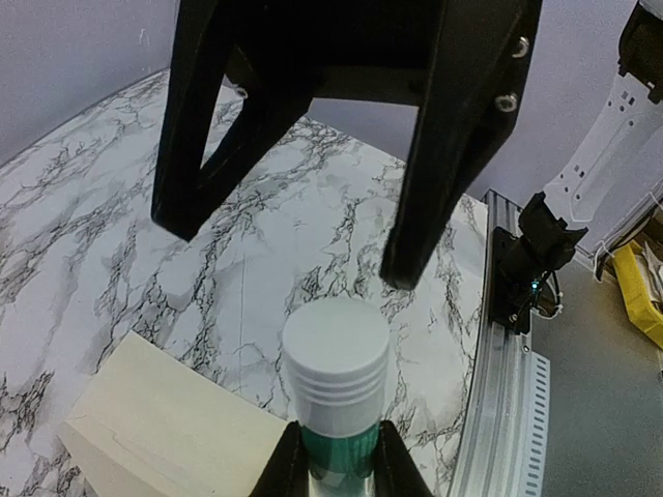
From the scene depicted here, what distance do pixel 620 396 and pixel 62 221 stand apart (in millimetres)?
836

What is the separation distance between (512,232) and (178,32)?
1.991 ft

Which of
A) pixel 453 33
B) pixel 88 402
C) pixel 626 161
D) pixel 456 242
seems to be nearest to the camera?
pixel 453 33

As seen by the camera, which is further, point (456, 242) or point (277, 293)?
point (456, 242)

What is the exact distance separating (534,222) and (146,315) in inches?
18.20

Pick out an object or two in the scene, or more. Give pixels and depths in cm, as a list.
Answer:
- white-and-green glue tube (335, 368): 5.3 cm
- aluminium rail (508, 415): 34.4 cm

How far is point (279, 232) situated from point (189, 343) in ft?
0.567

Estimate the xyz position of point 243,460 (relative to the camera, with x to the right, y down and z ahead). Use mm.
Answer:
(-79, 171, 251)

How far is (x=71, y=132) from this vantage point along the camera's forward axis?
423mm

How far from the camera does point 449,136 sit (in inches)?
2.37

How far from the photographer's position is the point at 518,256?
44.3 cm

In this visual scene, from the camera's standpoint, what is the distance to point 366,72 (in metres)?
0.109

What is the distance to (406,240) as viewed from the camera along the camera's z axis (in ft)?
0.222

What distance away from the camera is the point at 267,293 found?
14.19 inches

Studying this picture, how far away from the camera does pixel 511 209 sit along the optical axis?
62.0 cm

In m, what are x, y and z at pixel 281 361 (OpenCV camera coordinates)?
(-0.054, 0.100, 0.318)

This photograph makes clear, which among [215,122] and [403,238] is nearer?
[403,238]

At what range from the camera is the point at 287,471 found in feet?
0.218
